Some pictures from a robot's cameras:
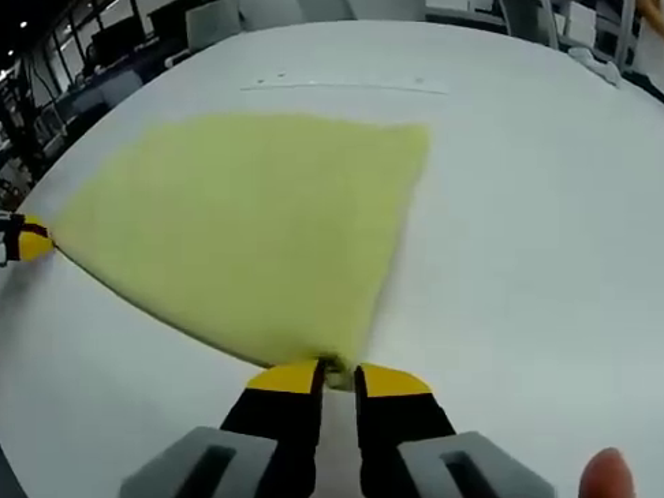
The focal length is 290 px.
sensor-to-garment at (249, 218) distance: 18.2 centimeters
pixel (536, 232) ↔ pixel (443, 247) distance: 7.0 centimeters
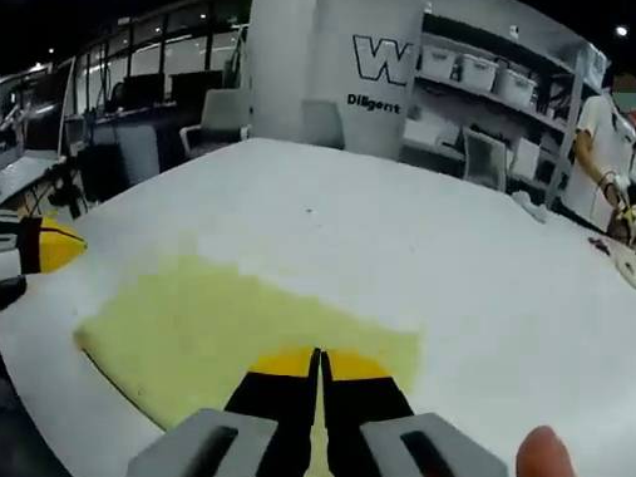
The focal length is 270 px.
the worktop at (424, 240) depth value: 49.5 centimeters
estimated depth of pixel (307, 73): 212.3 centimeters
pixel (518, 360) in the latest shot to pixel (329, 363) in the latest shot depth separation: 15.3 centimeters
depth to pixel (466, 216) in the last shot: 62.6 centimeters
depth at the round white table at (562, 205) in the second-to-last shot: 16.4 centimeters
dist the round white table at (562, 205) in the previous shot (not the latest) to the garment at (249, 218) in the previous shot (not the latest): 22.8 centimeters
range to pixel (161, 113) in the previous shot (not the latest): 36.9 centimeters
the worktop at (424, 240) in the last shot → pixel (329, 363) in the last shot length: 45.1 centimeters
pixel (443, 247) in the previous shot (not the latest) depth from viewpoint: 15.8 centimeters
